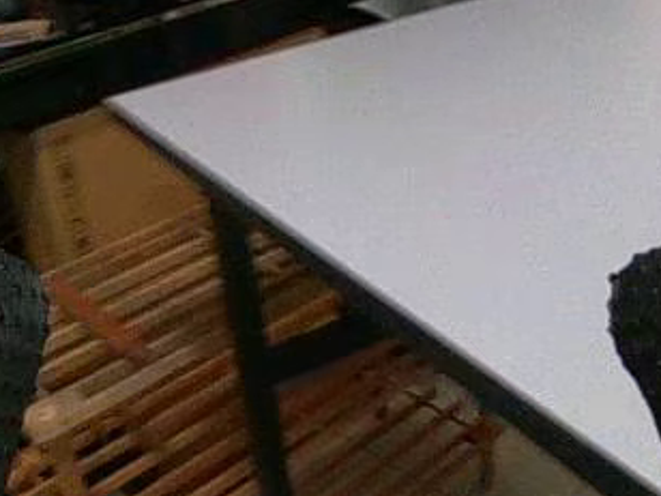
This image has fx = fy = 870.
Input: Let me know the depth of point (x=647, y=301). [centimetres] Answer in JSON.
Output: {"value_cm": 10.0}
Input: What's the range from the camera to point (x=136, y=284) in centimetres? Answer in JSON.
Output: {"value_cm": 85.6}
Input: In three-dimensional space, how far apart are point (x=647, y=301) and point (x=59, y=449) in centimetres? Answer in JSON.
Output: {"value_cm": 66.3}
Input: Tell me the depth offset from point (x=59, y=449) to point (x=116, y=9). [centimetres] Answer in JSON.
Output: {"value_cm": 21.9}
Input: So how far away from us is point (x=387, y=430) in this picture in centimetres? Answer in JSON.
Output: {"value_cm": 109.8}
